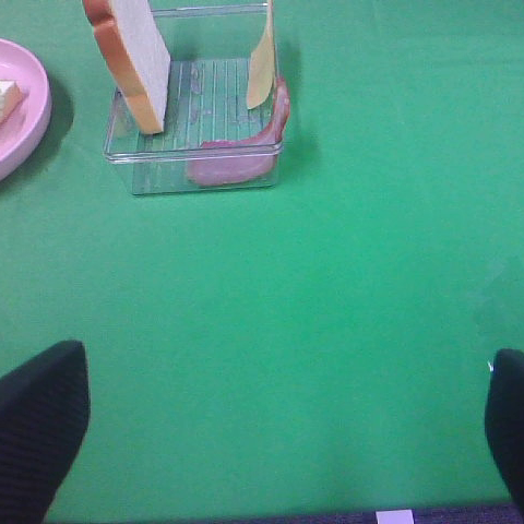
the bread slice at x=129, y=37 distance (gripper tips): 373 millimeters
